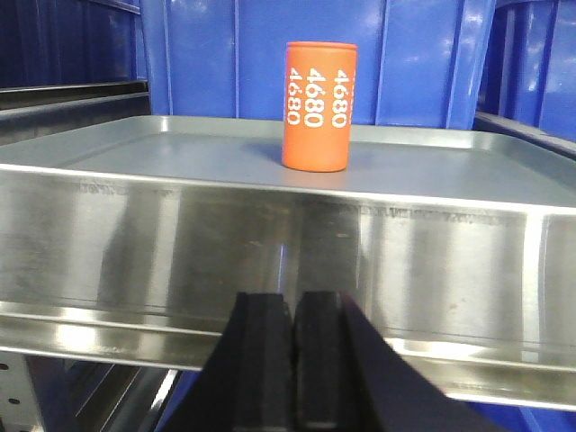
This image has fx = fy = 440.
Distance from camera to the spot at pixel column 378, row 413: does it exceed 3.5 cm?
yes
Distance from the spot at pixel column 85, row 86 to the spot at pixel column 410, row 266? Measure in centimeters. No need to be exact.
approximately 62 cm
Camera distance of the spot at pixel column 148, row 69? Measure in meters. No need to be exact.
approximately 0.45 m
